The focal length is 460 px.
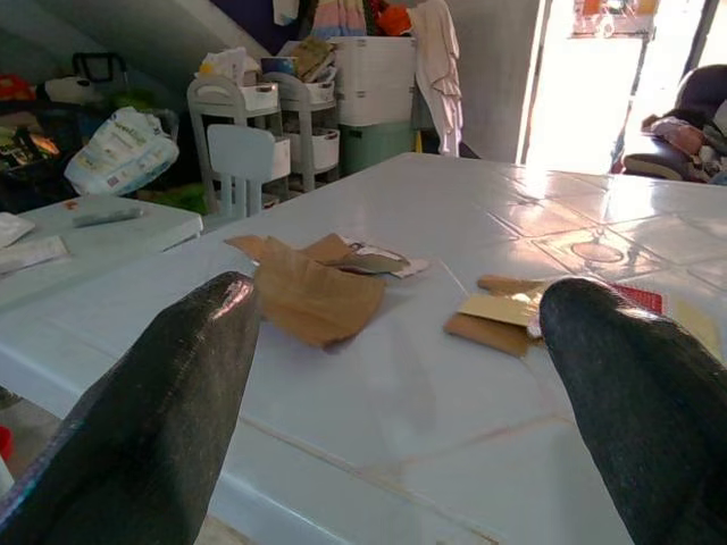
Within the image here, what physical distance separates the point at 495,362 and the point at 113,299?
0.296 metres

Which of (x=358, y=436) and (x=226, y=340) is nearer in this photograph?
(x=226, y=340)

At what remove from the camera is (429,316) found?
34.7 centimetres

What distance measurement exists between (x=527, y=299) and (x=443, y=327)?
0.074 m

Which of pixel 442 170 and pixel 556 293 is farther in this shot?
pixel 442 170

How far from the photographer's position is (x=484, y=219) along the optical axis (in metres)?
0.565

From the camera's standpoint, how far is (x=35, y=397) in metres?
0.296

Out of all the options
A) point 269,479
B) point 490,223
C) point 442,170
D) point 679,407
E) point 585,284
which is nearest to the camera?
point 679,407

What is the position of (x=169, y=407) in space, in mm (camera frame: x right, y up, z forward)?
(-26, -19, 61)

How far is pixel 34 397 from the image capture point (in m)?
0.297

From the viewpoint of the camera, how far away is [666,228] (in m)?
0.541

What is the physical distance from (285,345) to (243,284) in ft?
0.736

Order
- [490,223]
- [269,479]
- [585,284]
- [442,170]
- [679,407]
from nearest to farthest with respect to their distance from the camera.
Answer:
[679,407] < [585,284] < [269,479] < [490,223] < [442,170]

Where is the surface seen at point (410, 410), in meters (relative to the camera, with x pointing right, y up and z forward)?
(0.026, -0.081, 0.258)

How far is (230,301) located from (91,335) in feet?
0.954

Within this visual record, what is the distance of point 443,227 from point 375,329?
9.37 inches

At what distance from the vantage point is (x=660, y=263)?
0.445 meters

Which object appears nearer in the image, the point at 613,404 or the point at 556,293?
the point at 613,404

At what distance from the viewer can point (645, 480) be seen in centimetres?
6.8

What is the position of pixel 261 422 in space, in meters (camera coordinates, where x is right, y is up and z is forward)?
(-0.055, -0.085, 0.249)

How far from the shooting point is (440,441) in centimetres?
23.8

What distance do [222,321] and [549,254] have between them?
1.441 ft

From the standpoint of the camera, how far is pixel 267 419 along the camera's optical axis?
252mm
